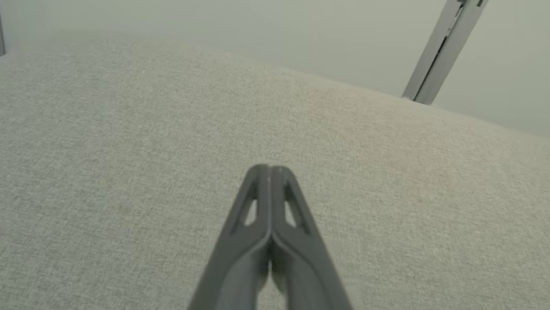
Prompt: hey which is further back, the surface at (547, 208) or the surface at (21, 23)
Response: the surface at (21, 23)

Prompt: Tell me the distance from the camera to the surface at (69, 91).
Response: ~33.4 centimetres

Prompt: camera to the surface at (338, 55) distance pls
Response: ~85.1 centimetres

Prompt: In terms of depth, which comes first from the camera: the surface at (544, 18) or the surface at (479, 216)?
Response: the surface at (479, 216)

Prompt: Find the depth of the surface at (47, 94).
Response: ~32.6 centimetres

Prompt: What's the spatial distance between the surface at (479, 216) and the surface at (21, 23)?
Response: ~98.9 centimetres

